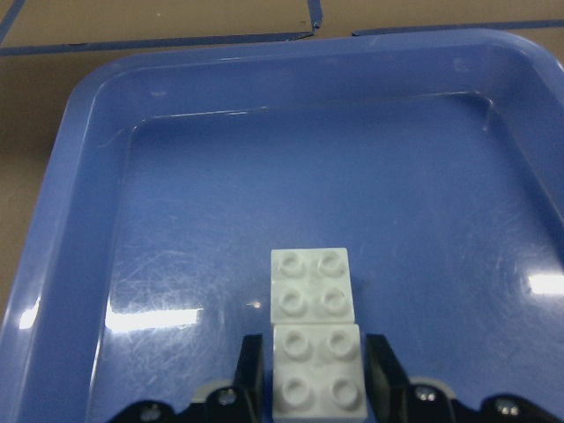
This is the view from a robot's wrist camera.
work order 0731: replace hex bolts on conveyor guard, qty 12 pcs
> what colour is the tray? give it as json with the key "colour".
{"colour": "blue"}
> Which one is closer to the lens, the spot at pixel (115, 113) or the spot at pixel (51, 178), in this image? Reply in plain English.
The spot at pixel (51, 178) is closer to the camera.
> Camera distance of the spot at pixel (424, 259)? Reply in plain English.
I'd say 19.0 centimeters.
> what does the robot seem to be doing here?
it seems to be picking up or placing a small toy brick.
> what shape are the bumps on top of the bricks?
they're round.
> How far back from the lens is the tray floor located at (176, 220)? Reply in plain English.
That's 20.6 centimeters.
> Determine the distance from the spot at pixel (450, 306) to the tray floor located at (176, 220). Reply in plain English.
13.4 centimeters or so.
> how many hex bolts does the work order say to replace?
12 pcs
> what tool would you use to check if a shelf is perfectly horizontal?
a spirit level
